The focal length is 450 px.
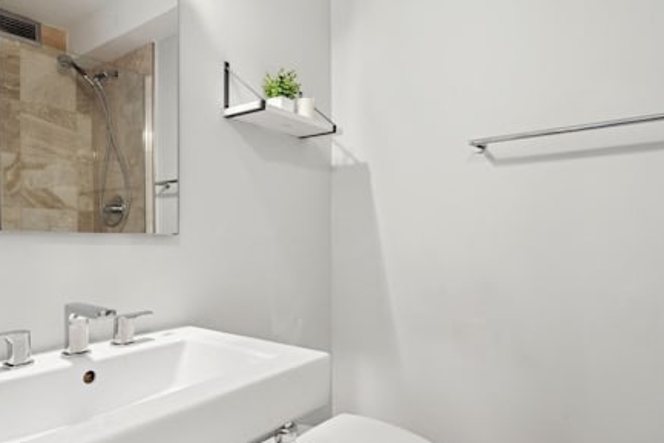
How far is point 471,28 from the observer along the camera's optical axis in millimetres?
1589

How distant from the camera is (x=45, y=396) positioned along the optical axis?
2.81 feet

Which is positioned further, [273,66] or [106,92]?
[273,66]

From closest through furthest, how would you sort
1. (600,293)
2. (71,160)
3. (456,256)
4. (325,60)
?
1. (71,160)
2. (600,293)
3. (456,256)
4. (325,60)

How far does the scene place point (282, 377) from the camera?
824 millimetres

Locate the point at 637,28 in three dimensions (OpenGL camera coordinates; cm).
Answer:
(86, 54, -130)

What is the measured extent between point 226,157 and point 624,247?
1.22m

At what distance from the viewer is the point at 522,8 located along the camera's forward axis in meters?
1.49

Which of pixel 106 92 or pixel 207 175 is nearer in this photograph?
pixel 106 92

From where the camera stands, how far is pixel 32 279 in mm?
1005

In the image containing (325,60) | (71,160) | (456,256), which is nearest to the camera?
(71,160)

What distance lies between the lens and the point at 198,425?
66 cm

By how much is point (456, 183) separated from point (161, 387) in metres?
1.12

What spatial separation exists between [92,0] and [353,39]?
39.3 inches

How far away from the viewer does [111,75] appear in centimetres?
118

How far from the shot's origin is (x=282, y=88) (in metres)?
1.52

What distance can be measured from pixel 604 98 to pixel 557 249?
1.50 feet

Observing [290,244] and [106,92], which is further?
[290,244]

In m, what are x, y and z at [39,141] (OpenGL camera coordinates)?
(-0.65, 0.17, -1.03)

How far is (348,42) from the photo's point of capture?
1.88 metres

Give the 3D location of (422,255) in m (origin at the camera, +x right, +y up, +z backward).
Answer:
(0.33, -0.13, -1.65)

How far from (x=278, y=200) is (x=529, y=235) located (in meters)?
0.86

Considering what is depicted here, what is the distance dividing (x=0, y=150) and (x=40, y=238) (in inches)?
7.8
